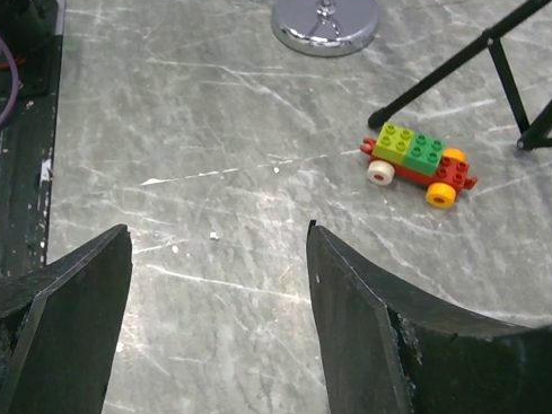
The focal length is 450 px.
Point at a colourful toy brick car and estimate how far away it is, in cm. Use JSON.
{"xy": [406, 153], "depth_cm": 44.3}
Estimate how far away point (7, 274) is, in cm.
44.7
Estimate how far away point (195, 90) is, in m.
0.564
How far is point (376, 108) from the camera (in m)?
0.534
